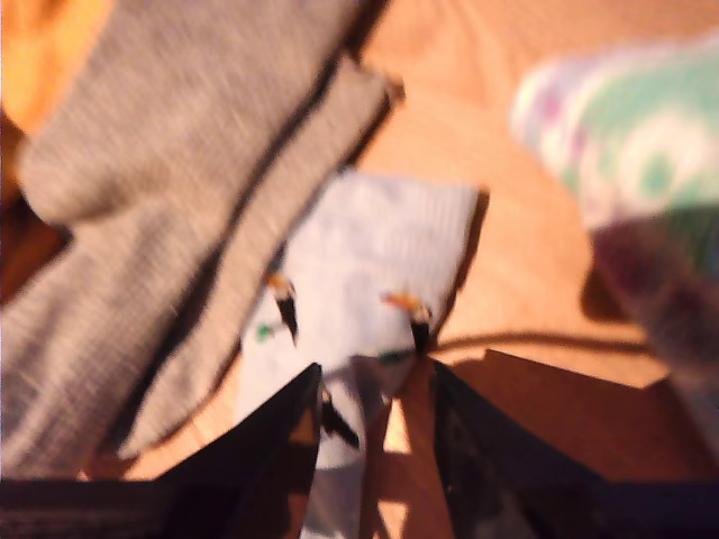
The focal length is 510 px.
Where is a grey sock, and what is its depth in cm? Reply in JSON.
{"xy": [169, 191], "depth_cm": 17.3}
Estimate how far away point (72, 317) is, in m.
0.173
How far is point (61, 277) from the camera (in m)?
0.178
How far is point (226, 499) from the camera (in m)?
0.068
